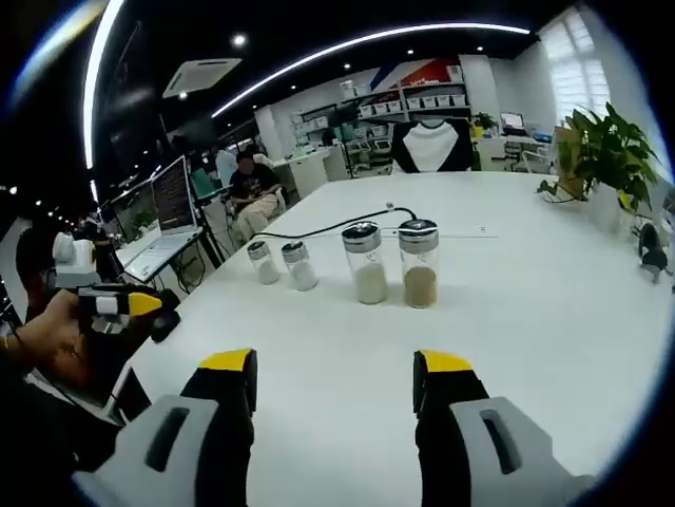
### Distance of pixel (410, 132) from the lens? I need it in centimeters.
Pixel (410, 132) sits about 103.5 cm away.

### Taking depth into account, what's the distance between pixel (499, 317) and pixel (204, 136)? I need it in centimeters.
Somewhere around 207.0 cm.

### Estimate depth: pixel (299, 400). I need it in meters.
It's 0.229 m away.

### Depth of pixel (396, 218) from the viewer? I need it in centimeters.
Approximately 59.4 cm.

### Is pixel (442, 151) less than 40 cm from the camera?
nope

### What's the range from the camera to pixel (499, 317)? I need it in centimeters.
Maybe 24.4 cm.

